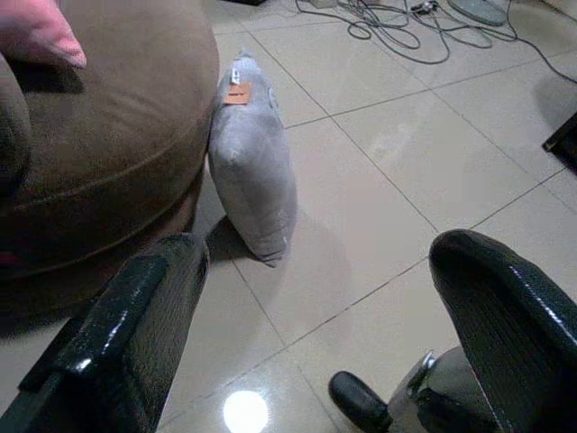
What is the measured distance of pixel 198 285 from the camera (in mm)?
102

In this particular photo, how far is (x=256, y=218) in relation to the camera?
29.90 inches

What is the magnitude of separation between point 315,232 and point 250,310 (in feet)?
0.895

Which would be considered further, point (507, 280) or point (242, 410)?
point (242, 410)

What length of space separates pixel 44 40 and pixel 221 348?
590mm

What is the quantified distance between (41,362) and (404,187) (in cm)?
116.3

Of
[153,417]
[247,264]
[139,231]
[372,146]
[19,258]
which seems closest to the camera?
[153,417]

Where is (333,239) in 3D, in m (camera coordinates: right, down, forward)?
(0.106, 0.069, 0.964)

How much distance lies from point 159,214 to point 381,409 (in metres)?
0.549

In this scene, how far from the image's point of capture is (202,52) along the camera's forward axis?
2.213 feet

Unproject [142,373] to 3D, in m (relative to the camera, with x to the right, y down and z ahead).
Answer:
(-0.026, 0.028, 0.065)

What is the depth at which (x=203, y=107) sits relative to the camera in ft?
2.055

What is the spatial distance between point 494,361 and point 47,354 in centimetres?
8.1

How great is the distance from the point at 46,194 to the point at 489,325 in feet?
1.729

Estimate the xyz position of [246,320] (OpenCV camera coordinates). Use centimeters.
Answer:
(-9.8, 23.1, 79.2)

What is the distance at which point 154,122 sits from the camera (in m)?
0.552

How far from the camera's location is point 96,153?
50.0 cm

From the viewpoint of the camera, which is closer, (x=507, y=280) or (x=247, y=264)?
(x=507, y=280)

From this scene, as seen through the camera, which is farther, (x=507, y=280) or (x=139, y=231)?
(x=139, y=231)

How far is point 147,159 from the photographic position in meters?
0.539

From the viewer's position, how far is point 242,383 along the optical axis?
0.719 metres

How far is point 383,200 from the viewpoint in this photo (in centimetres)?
109.0

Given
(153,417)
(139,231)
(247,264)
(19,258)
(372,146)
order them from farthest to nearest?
(372,146)
(247,264)
(139,231)
(19,258)
(153,417)
